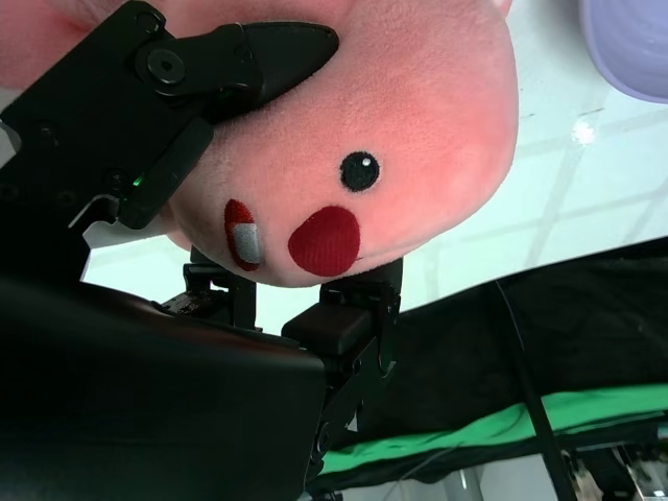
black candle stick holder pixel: not in view
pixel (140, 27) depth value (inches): 3
